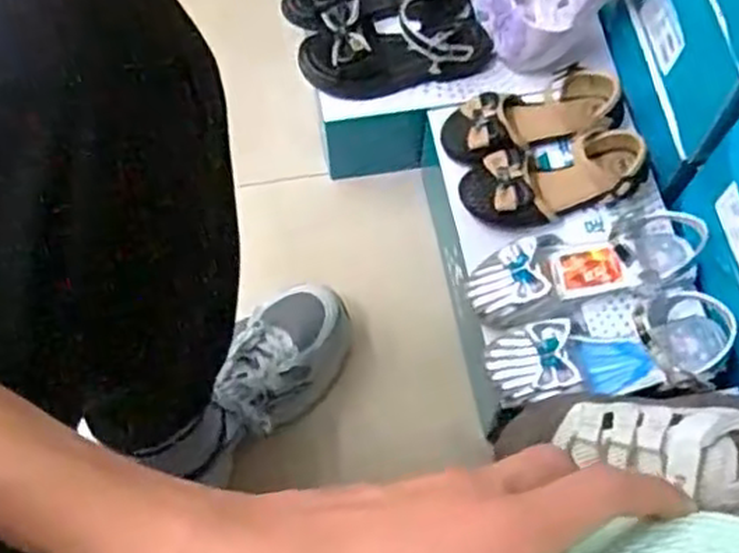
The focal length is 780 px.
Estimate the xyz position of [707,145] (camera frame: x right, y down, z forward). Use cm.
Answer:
(29.2, -11.3, 68.7)

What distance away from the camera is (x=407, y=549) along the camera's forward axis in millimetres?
235

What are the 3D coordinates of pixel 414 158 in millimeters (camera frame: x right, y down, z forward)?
(52, -139, 923)

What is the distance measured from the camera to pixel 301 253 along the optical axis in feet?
3.005

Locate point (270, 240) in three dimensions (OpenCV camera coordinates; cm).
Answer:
(-11.8, -4.2, 93.0)

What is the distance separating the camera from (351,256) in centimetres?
89.5

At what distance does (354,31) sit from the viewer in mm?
801

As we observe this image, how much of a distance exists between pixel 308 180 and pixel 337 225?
7.4cm

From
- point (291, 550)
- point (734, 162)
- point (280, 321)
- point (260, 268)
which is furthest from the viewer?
point (260, 268)

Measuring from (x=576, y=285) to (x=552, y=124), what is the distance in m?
0.188

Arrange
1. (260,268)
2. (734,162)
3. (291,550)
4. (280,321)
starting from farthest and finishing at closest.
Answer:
(260,268), (280,321), (734,162), (291,550)

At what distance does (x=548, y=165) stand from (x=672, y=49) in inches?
6.14

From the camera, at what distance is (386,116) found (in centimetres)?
85.4

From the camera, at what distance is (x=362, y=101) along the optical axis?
851 millimetres

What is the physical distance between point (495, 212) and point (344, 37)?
245 mm

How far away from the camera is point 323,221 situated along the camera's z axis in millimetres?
919

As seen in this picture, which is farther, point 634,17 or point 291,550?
point 634,17

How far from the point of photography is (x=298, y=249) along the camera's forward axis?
0.919 metres

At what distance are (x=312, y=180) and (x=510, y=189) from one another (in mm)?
292

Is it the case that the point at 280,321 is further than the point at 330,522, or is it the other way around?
the point at 280,321

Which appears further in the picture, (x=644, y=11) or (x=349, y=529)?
(x=644, y=11)

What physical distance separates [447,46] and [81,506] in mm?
677

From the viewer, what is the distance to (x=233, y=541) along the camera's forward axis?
0.230 metres
